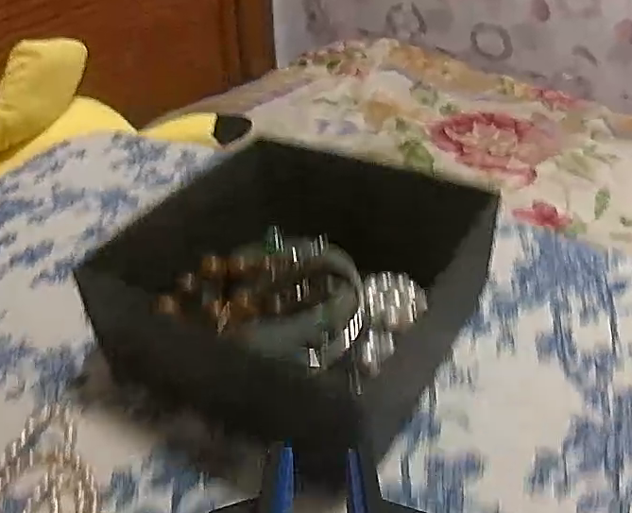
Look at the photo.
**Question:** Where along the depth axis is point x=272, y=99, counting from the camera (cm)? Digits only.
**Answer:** 117.7

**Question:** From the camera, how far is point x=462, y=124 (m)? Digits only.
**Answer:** 1.155

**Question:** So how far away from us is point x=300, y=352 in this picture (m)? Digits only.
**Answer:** 0.232

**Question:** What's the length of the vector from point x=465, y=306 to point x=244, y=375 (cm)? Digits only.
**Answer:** 10.2

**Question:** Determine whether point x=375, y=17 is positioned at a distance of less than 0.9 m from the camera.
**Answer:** no

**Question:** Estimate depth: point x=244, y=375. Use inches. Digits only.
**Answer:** 7.1

